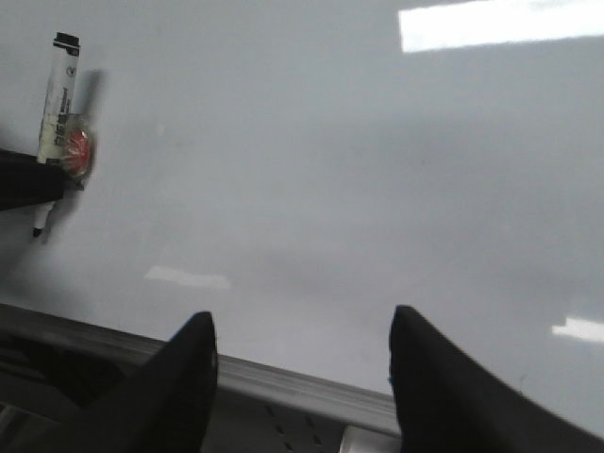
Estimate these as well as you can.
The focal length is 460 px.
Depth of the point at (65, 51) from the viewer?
approx. 11.6 inches
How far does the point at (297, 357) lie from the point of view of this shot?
approx. 10.8 inches
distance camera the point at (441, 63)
approx. 9.8 inches
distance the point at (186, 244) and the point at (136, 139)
approx. 3.3 inches
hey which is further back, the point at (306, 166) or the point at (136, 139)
the point at (136, 139)
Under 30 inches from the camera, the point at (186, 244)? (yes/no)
yes
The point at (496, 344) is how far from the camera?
approx. 9.4 inches
